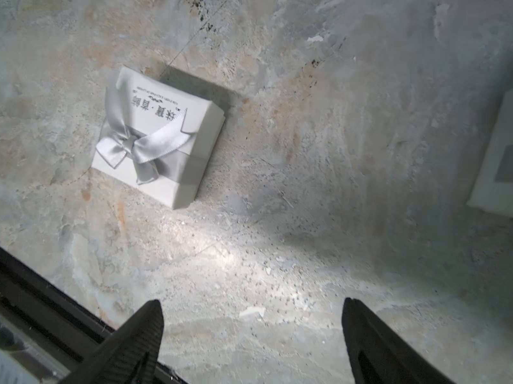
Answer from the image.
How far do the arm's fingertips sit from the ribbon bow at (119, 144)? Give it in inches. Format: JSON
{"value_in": 5.4}

